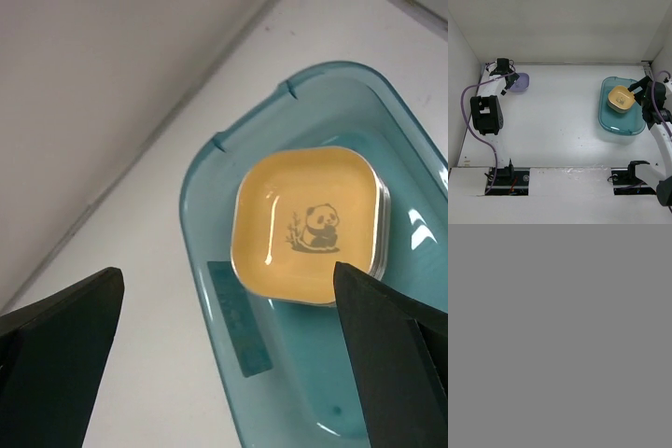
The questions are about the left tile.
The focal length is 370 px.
Prompt: How far into the scene is the teal label strip at pixel (241, 318), counting from the camera? I need it in inches. A rough figure will do.
Response: 15 inches

Prompt: Going by depth from the camera, is the surface at (173, 368) the nearer one relative to the yellow-orange plate at pixel (309, 225)? Reply YES or NO.
Response: NO

Prompt: Judging from the image, how far is the teal label strip at pixel (241, 318) from the surface at (295, 433)? I need it in inches. A rough figure will do.
Response: 5 inches

Prompt: Camera-to-surface at (295, 433) range? I need it in inches. A rough figure will do.
Response: 14 inches

Prompt: More than 40 inches between the camera and the surface at (152, 413)? Reply YES or NO.
Response: NO

Prompt: What's the 3D distance the surface at (399, 175) to the yellow-orange plate at pixel (309, 225)? I need it in inches. A rough figure will do.
Response: 4 inches

Prompt: At what distance from the camera does the surface at (399, 175) appear? I need it in inches. A rough figure will do.
Response: 14 inches

Prompt: Check if the surface at (114, 72) is closer to camera than the surface at (333, 46). Reply YES or NO.
Response: NO

